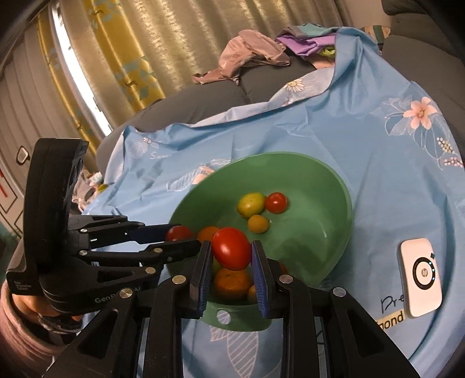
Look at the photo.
Distance from camera: which is greater, the yellow-green fruit at x=250, y=205 or the tomato at x=231, y=247?
yellow-green fruit
I'd like to know the width of the tomato at x=231, y=247. Measure in centimetres.
2.5
distance the green bowl at x=309, y=236 and the tomato at x=231, y=247
Measure in centimetres.
13.7
